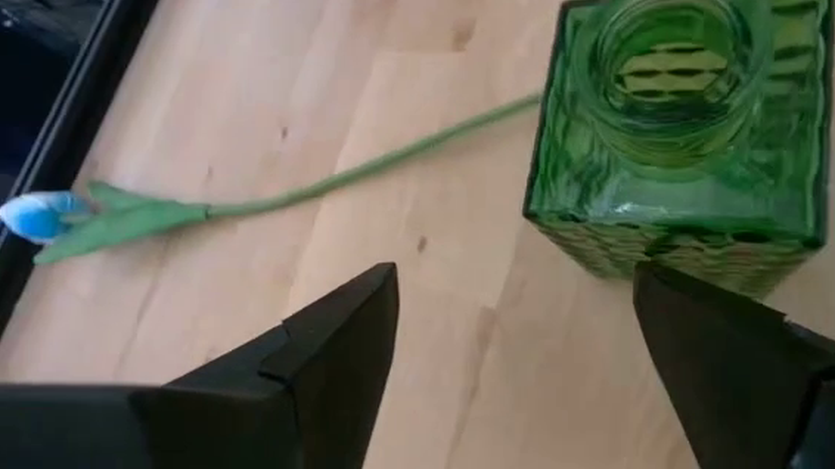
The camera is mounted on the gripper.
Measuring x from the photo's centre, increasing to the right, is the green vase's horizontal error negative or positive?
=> Positive.
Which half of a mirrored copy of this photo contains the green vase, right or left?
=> Left.
